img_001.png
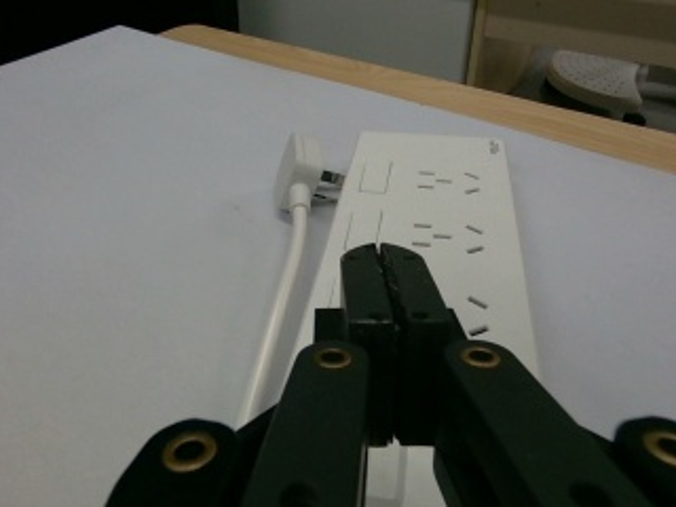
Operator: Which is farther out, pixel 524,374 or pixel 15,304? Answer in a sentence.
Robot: It would be pixel 15,304.
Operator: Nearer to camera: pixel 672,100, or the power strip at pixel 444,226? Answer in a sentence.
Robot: That would be the power strip at pixel 444,226.
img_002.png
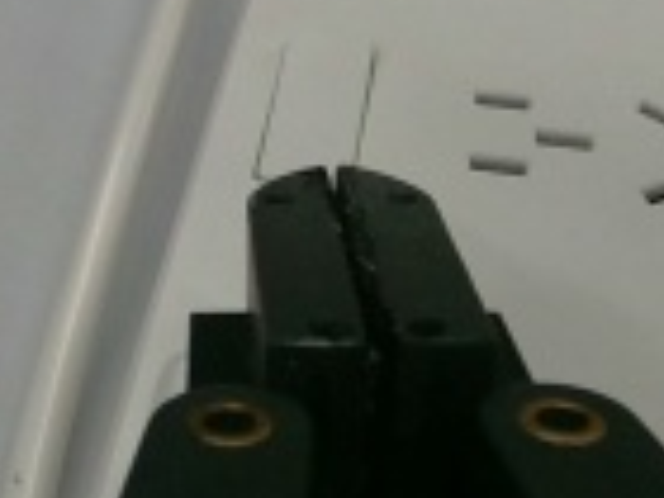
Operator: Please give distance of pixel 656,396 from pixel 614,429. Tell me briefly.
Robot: ~57 mm
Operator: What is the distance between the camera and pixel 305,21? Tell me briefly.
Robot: 162 mm.
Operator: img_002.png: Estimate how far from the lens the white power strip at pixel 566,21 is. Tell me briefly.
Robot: About 164 mm.
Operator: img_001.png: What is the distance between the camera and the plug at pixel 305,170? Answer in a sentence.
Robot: The camera is 240 mm from the plug at pixel 305,170.
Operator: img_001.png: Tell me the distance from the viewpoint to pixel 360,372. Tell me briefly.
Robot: Estimated at 67 mm.
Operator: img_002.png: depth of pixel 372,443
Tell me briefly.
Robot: Somewhere near 80 mm.
